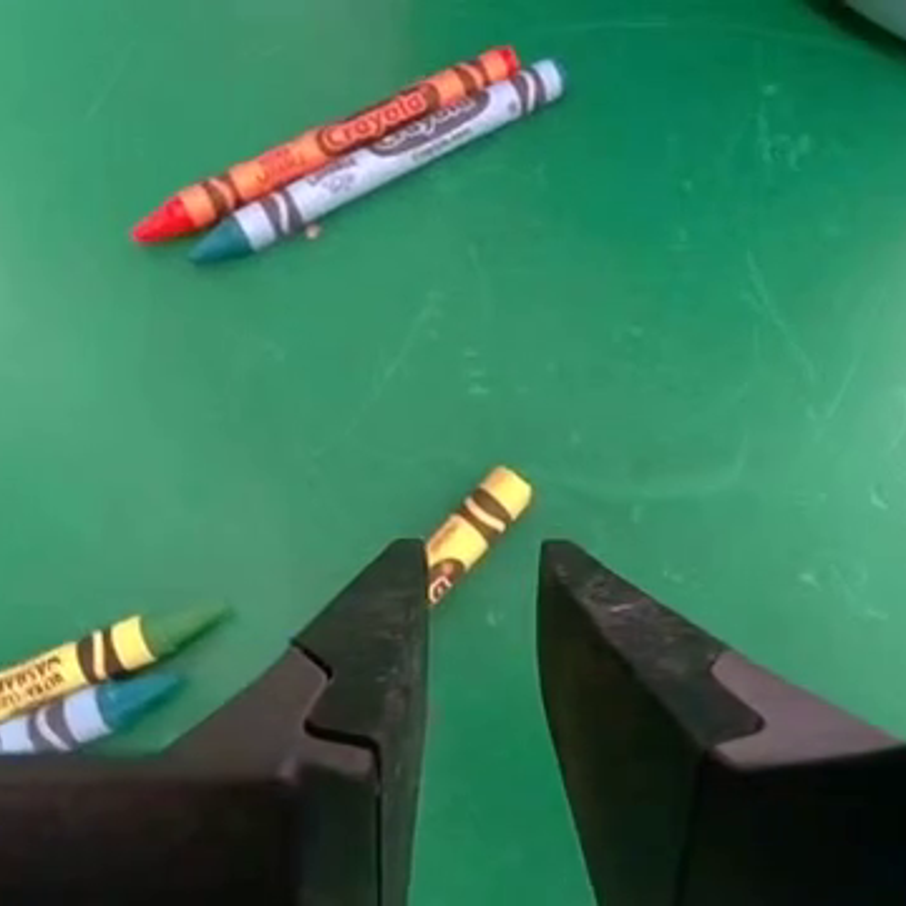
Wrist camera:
Question: The yellow crayon seen at <479, 519>: how far in front of the fingers, along the direction the hand points? Use a full sentence.
Answer: Along the gripper's pointing direction, the yellow crayon seen at <479, 519> lies ahead of the fingertips by 34 mm.

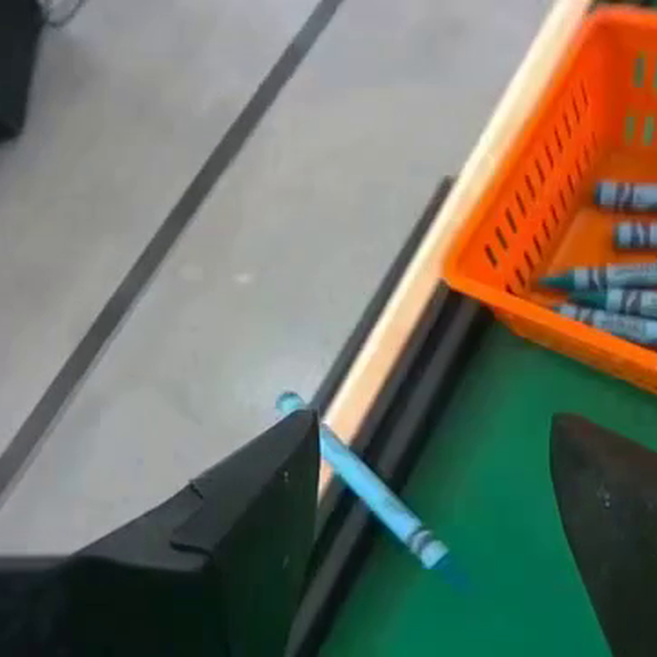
Question: The single blue crayon seen at <364, 484>: how far in front of the fingers, along the direction the hand points? Use a full sentence.
Answer: Along the gripper's pointing direction, the single blue crayon seen at <364, 484> lies ahead of the fingertips by 70 mm.

